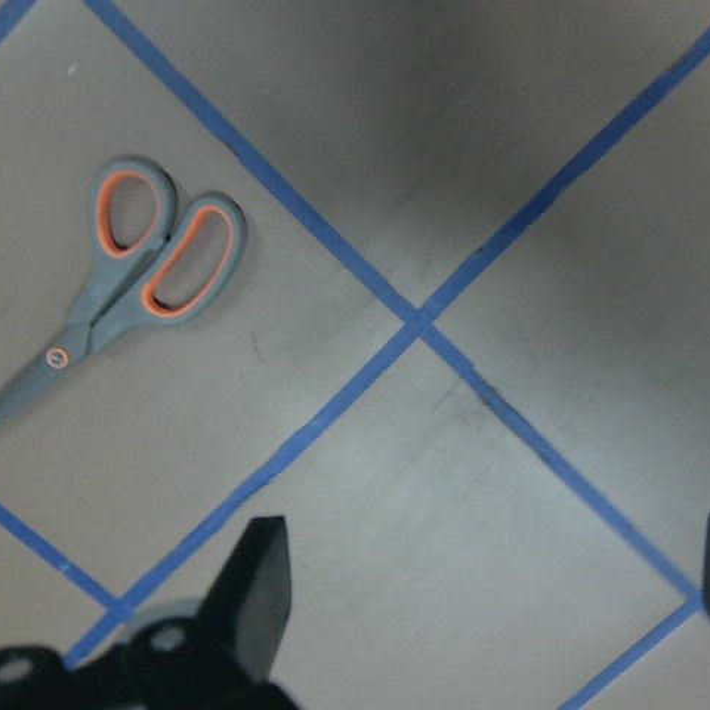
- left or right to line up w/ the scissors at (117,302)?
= left
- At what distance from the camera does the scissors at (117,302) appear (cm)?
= 35.6
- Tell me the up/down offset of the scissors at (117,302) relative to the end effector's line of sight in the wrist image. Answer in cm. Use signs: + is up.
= 2.3
